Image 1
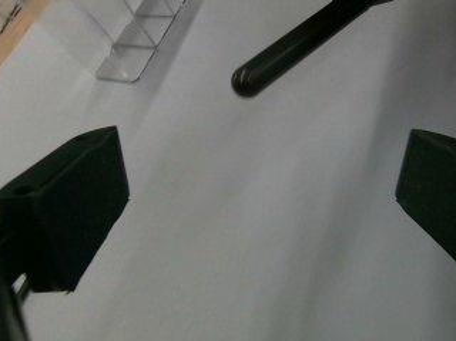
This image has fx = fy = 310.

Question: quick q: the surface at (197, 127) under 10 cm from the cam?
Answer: No.

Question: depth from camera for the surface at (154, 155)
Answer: 24.6 cm.

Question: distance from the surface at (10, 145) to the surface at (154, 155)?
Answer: 17.1 cm.

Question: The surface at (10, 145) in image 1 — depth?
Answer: 31.3 cm.

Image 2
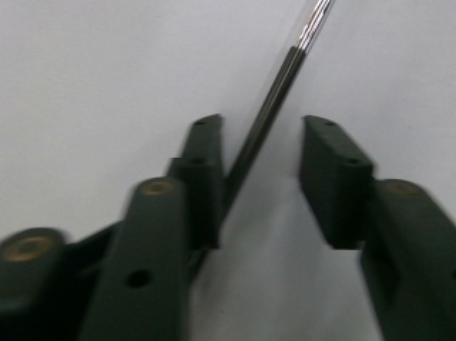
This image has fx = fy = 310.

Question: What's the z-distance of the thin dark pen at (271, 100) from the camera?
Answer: 10.4 cm.

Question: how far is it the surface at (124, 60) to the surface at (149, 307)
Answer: 8.5 cm.

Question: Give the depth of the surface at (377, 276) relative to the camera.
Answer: 6.6 cm.

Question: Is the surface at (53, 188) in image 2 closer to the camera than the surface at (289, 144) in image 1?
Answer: Yes.

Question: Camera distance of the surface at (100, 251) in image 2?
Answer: 6.6 cm.

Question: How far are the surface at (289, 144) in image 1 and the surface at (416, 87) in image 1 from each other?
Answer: 9.1 cm.

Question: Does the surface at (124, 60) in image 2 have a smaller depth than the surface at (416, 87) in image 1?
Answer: Yes.

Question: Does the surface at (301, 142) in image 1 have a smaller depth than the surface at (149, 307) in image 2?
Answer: No.

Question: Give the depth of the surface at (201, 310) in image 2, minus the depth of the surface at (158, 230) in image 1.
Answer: -10.7 cm.

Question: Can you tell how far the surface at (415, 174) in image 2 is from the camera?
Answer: 10.5 cm.

